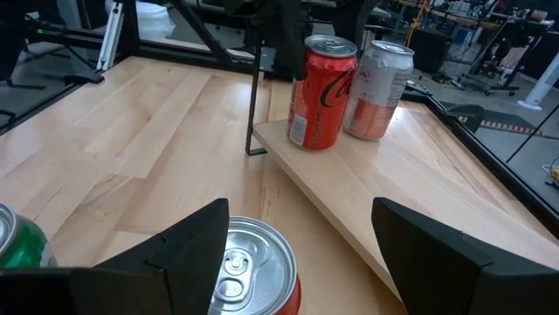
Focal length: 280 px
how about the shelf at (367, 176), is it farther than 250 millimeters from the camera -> Yes.
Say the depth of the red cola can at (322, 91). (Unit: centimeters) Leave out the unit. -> 30.8
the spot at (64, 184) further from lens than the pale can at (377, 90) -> No.
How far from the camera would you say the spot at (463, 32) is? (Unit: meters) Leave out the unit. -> 3.519
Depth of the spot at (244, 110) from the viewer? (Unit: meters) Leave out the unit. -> 0.514
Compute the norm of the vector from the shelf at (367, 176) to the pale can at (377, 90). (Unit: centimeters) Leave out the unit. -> 11.3
